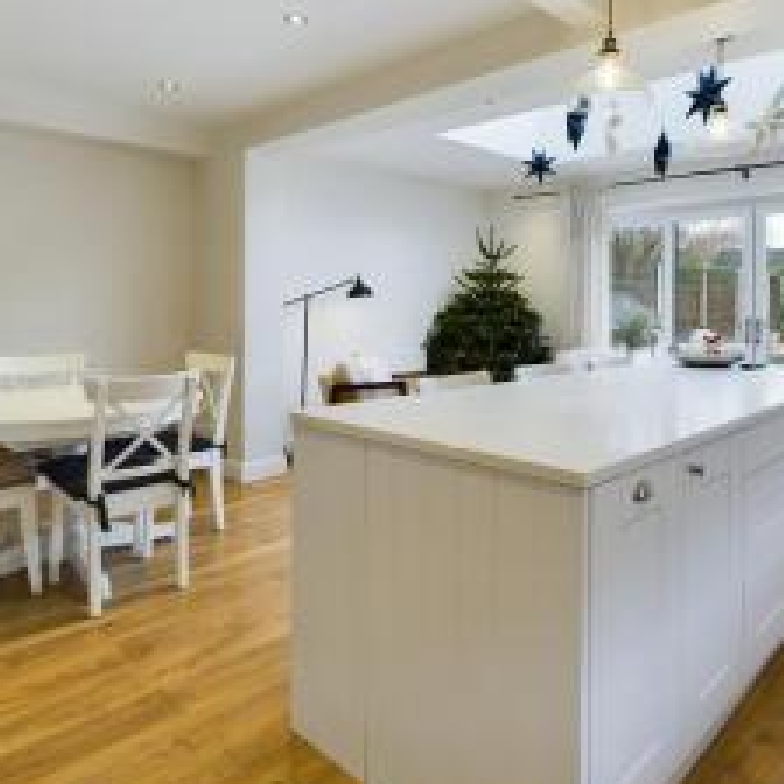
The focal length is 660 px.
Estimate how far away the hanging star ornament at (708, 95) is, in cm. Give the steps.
Opposite edges: (705, 68), (705, 124)
True size: about 23.8 cm
Apparent size = 124 - 68 = 56 px
Depth = focal length * true size / apparent size = 660 * 23.8 / 56 = 280.5 cm
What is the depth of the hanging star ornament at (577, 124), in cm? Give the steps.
Opposite edges: (584, 98), (574, 151)
True size: about 25.9 cm
Apparent size = sqrt((584 - 574)^2 + (151 - 98)^2) = 54 px
Depth = focal length * true size / apparent size = 660 * 25.9 / 54 = 316.6 cm
